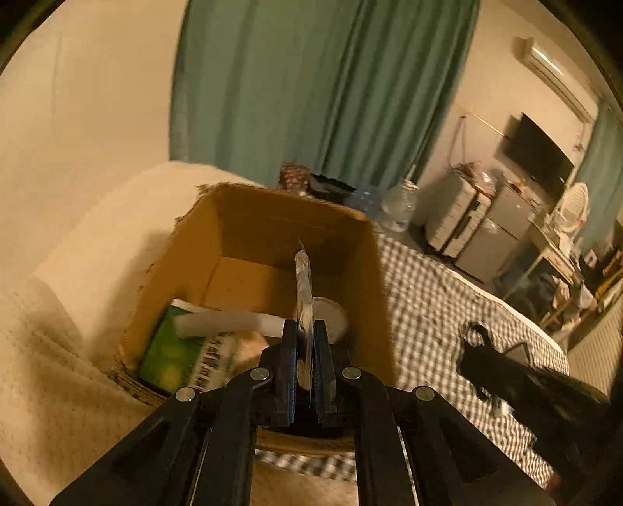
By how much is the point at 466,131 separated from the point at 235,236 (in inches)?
63.07

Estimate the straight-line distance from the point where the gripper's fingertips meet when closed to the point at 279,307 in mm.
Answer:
196

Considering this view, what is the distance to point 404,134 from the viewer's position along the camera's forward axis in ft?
4.208

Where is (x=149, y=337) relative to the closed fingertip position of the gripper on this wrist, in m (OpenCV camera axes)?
(-0.145, 0.032, 0.050)

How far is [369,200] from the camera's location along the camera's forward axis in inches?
56.29

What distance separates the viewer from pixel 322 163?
1659 millimetres

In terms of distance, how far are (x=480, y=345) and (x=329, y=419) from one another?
475mm

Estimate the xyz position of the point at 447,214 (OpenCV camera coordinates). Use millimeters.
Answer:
(862, -311, 1252)

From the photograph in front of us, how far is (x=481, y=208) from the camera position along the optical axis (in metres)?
1.121

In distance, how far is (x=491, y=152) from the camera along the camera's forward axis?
1106mm

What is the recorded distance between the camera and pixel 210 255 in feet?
1.040

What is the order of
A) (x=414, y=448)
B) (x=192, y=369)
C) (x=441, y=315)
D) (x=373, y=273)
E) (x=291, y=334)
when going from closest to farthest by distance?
(x=414, y=448), (x=291, y=334), (x=192, y=369), (x=373, y=273), (x=441, y=315)

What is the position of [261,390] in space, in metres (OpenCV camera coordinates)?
(-0.015, 0.043, 0.074)

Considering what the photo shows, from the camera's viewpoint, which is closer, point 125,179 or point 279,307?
point 279,307

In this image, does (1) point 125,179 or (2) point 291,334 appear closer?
(2) point 291,334

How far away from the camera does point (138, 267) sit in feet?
1.118

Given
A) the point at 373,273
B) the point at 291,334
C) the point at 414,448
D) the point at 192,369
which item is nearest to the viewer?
the point at 414,448

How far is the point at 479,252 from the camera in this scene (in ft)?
4.265

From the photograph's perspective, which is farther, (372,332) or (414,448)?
(372,332)

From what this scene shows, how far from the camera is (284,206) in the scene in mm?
292

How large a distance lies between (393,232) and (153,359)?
1.444 meters

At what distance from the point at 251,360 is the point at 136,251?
0.336 m

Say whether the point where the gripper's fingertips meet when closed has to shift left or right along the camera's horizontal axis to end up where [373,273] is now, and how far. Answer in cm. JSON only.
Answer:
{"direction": "right", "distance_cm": 7.4}

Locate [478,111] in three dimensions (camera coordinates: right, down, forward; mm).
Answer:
(1100, -982, 988)

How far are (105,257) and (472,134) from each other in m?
1.841

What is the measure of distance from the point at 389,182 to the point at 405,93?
66.1 cm

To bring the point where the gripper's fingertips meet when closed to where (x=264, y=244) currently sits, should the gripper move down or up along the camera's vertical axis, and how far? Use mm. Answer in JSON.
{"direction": "up", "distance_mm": 64}
